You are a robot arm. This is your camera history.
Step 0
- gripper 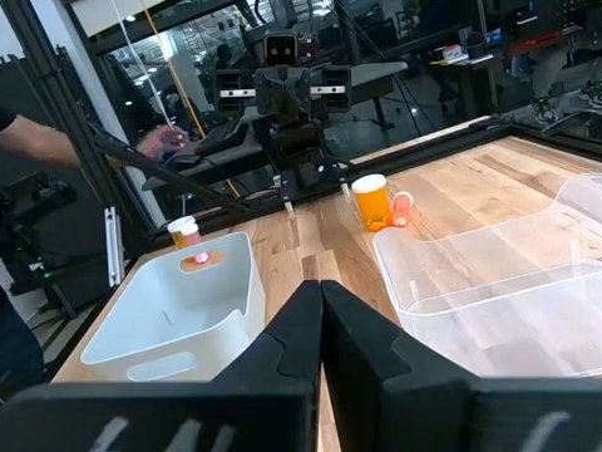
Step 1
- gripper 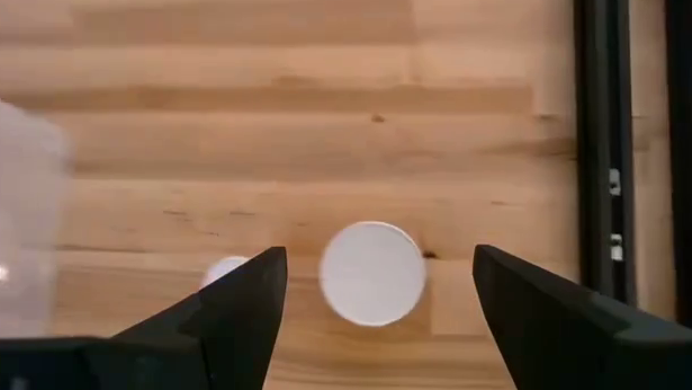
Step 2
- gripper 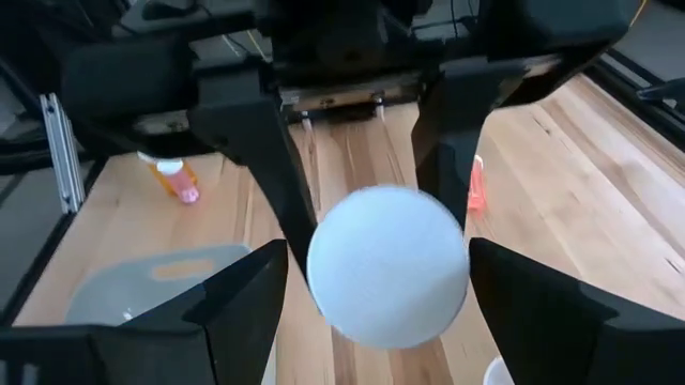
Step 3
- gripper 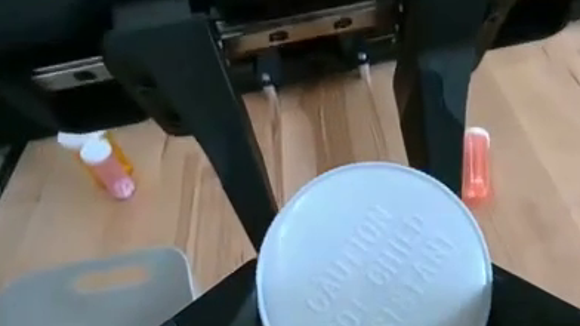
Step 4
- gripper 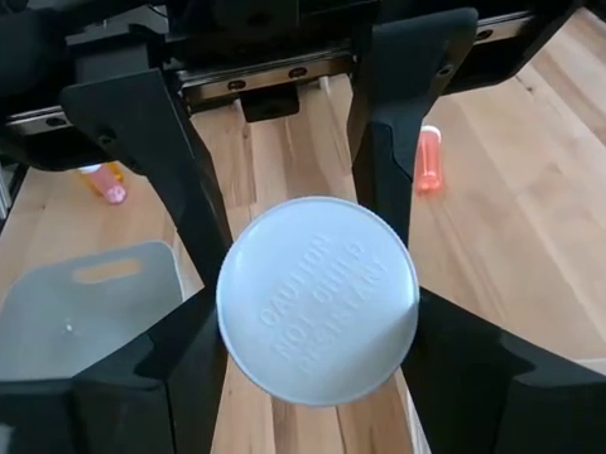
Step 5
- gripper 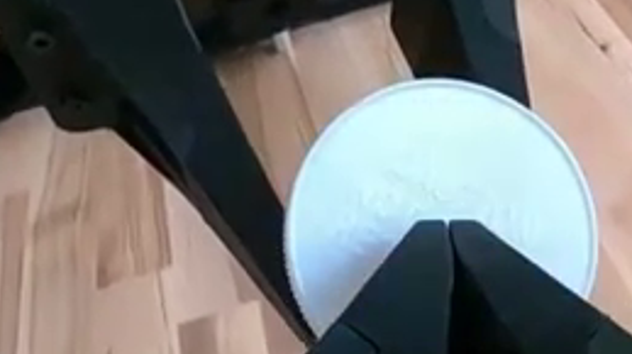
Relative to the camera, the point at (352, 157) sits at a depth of 12.0 cm.
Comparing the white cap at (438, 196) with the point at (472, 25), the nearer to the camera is the white cap at (438, 196).
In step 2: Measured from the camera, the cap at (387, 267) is 9.6 cm away.
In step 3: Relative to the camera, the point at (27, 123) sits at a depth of 58.6 cm.
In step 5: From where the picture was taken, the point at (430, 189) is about 11.8 cm away.
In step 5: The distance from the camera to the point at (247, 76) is 55.3 cm.
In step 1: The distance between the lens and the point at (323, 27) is 23.4 cm.
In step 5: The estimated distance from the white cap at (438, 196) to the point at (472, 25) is 4.6 cm.
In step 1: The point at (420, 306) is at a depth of 22.0 cm.
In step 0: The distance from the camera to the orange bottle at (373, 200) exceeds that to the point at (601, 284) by 20.3 cm.
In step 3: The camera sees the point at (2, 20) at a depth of 12.8 cm.
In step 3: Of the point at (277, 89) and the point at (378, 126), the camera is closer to the point at (378, 126).
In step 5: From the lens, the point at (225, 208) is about 13.9 cm away.
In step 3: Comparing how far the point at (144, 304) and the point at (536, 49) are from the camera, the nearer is the point at (144, 304).
